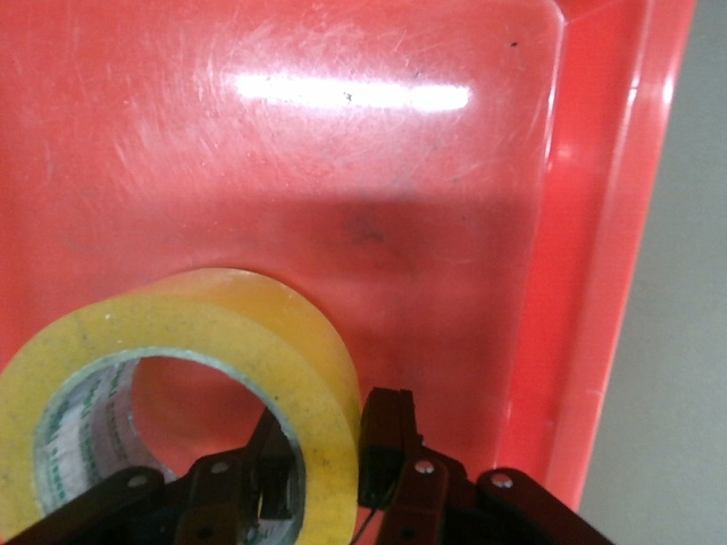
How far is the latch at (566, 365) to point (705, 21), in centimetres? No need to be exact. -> not in view
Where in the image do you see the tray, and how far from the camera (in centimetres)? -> (341, 169), 16 cm
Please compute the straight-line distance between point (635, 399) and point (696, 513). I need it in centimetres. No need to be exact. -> 7
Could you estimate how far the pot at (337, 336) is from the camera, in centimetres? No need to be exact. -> no pot visible
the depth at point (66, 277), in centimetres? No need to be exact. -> 17
